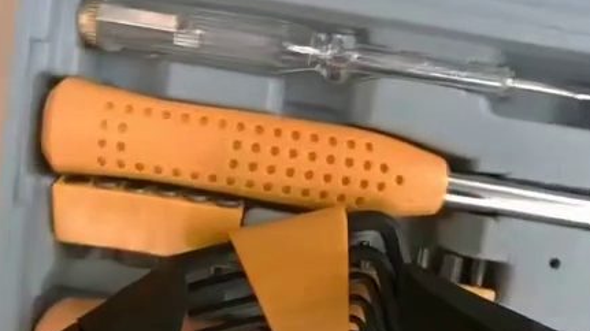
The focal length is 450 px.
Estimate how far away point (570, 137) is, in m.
0.112
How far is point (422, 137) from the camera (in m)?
0.114
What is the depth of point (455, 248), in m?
0.117
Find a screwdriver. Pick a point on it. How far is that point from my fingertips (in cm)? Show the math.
Where the fingertips would meet: pixel (302, 291), depth ≈ 10.9 cm
Screwdriver: pixel (207, 36), depth ≈ 11.3 cm
Forward = object depth - fingertip depth = 11.3 - 10.9 = 0.4 cm
Right of the fingertips ≈ -2.4 cm
Down from the fingertips ≈ -6.4 cm
Total distance = sqrt(forward^2 + right^2 + down^2) = sqrt(0.4^2 + (-2.4)^2 + (-6.4)^2) = 6.8 cm
